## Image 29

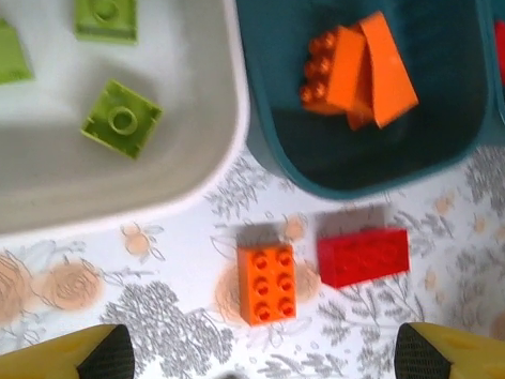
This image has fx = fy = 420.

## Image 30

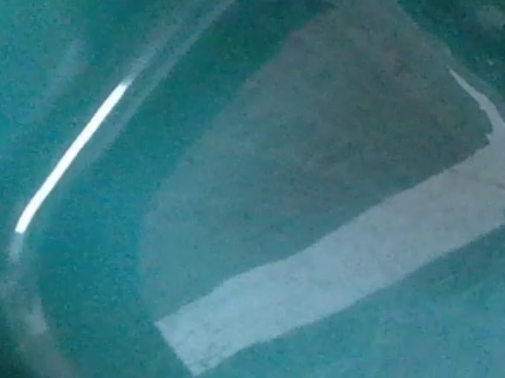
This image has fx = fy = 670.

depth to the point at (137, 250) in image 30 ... 0.180 meters
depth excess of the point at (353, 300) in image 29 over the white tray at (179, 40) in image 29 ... 0.066 meters
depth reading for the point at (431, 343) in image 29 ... 0.077 meters
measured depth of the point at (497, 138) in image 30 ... 0.142 meters
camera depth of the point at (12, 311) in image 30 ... 0.189 meters
